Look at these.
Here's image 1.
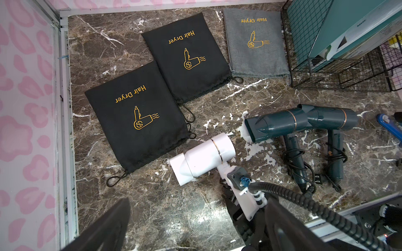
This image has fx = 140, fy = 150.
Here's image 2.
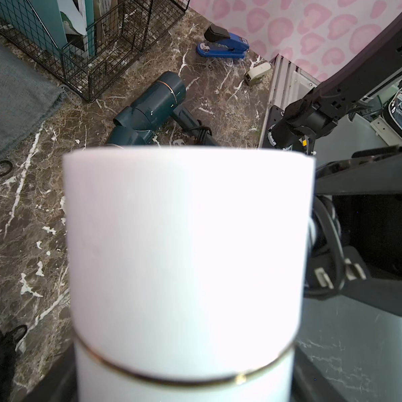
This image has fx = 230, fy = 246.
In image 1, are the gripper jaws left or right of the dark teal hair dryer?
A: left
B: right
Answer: A
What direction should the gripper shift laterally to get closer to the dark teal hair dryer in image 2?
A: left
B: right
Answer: A
